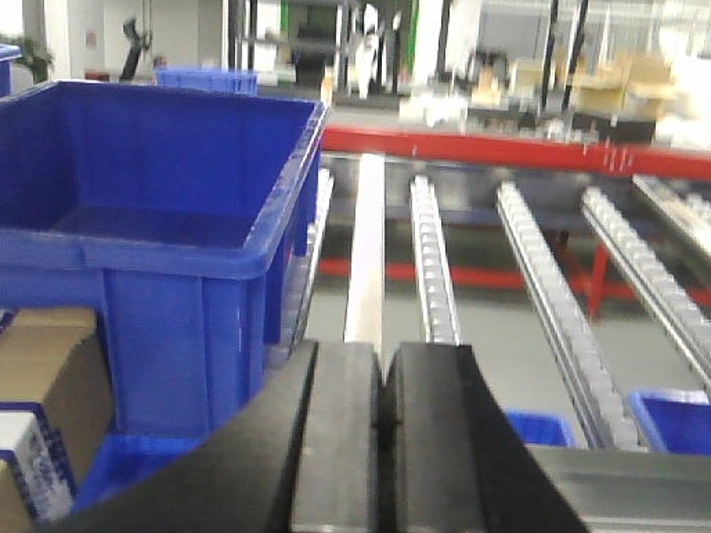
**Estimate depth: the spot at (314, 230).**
89.1 cm

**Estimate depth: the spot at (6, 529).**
38.2 cm

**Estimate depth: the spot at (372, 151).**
110.7 cm

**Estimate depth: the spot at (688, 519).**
49.6 cm

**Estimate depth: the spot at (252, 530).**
7.0 cm

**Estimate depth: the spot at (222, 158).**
85.9 cm

